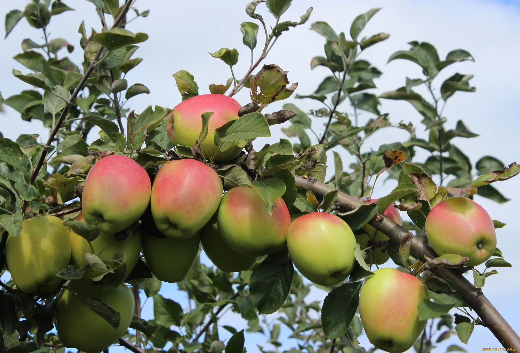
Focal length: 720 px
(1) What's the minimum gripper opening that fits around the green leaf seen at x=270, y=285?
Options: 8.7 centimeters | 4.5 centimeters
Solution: 4.5 centimeters
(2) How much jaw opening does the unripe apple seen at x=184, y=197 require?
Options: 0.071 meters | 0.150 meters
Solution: 0.071 meters
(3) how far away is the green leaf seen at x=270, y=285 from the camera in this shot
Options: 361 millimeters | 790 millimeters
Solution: 790 millimeters
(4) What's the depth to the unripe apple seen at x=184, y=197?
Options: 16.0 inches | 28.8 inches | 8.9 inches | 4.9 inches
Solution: 28.8 inches
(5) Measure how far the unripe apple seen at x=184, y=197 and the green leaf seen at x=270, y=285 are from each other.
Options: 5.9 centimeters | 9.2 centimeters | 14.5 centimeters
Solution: 14.5 centimeters
